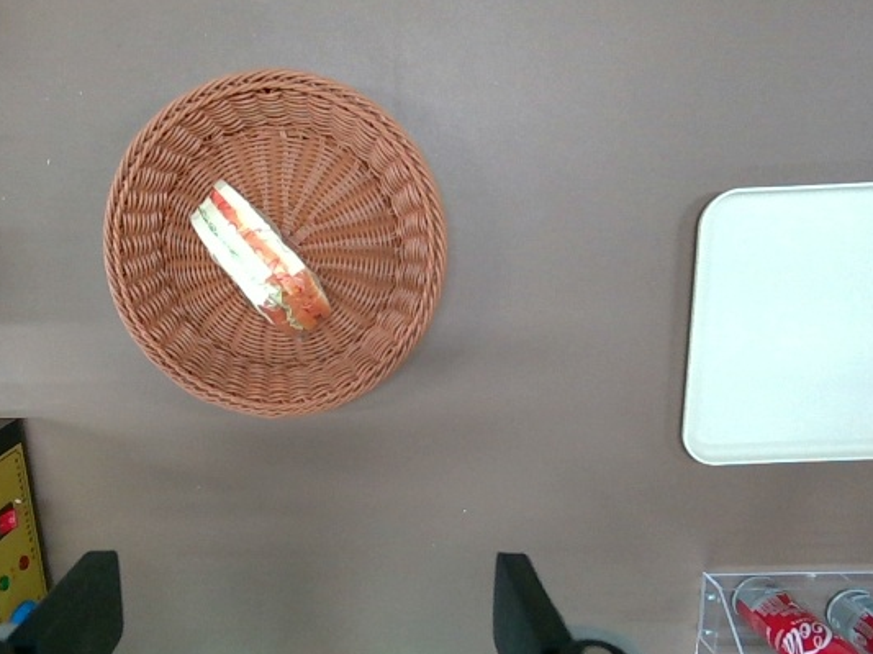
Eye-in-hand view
Could the robot's hand more easily wrap fully around the sandwich than around the basket seen at (158,333)?
=> yes
If a list named the sandwich as the compact one and the basket seen at (158,333) as the bulky one, would the list contain an error?
=> no
Which way, right or left, should the basket seen at (158,333) be pushed, as seen from the camera, to bring it to the middle of the picture?
=> right
